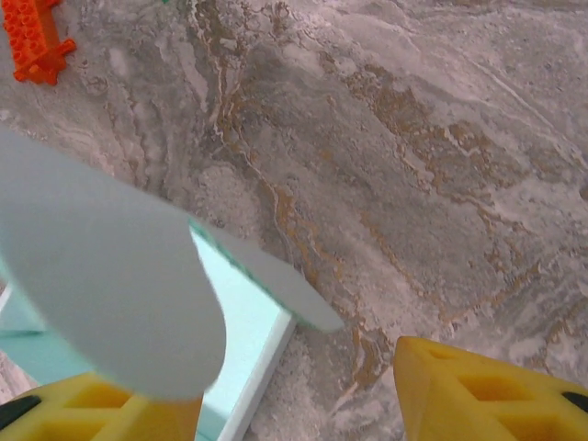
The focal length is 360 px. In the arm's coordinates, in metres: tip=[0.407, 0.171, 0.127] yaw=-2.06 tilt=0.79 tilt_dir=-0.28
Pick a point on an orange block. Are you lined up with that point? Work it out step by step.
Orange block: at (29, 25)
Where the gripper would land if it went straight down: (342, 348)
Offset right in the picture ≈ -0.242 m
Offset up in the picture ≈ 0.260 m
Picture right, in the arm's axes = (cos(yaw), sin(yaw)) = (cos(-2.06), sin(-2.06)) = (-0.470, -0.883)
Picture up, in the arm's axes = (-sin(yaw), cos(yaw)) = (0.883, -0.470)
Move = offset right × picture right + offset up × picture up = -0.242 × (-0.470, -0.883) + 0.260 × (0.883, -0.470) = (0.343, 0.091) m
Goal = tip + move = (0.407, 0.171) + (0.343, 0.091) = (0.750, 0.262) m
Length of the move = √(0.343² + 0.091²) = 0.355 m
Lined up (within 0.02 m)? 0.355 ≥ 0.02, so no
